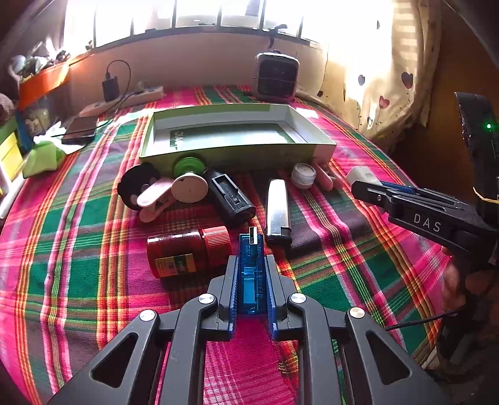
To get the pink clip out of the picture by the longest sideways route, do I slide it left or right?
A. right
B. left
-> A.
Moving the silver lighter and the blue USB module only sideways so that one eclipses the other as seen from the camera, which gets eclipsed, the blue USB module or the silver lighter?
A. the silver lighter
B. the blue USB module
-> A.
In a horizontally mirrored copy of this shot, the red-capped bottle near (187, 252) sits on which side of the silver lighter, right or left?
A. left
B. right
-> B.
To push the blue USB module away from the pink clip, should I put my hand on the left or right side of the blue USB module, as seen from the camera?
A. right
B. left
-> B.
If the image is rotated 180 degrees, which side of the red-capped bottle near (187, 252) does the silver lighter end up on: right or left?
A. left
B. right
-> A.
Does reaching the red-capped bottle near (187, 252) with the camera take a longer move than reaching the silver lighter?
A. yes
B. no
-> B.
